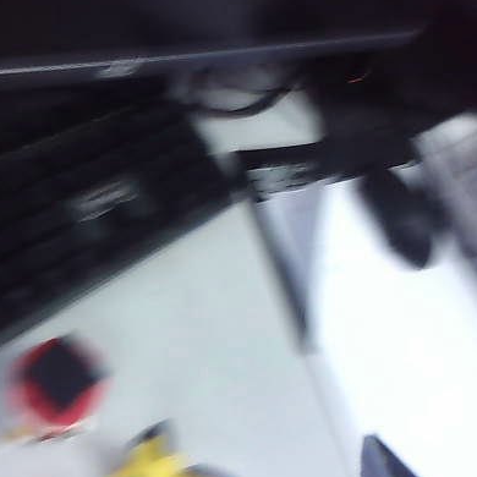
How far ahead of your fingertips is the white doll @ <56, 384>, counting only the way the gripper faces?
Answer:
16.7 centimetres
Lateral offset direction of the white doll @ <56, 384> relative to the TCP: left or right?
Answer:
left
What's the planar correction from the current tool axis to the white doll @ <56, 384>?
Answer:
left 7.3 centimetres; down 15.5 centimetres
